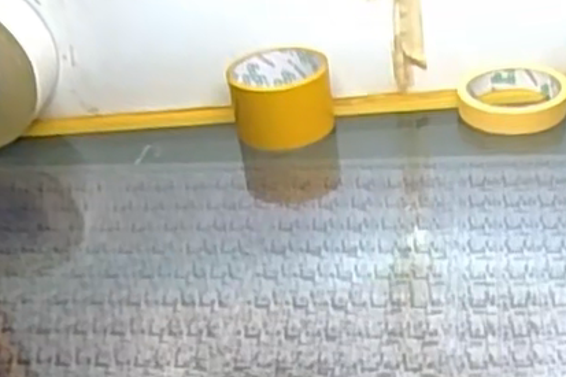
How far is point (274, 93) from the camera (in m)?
0.695
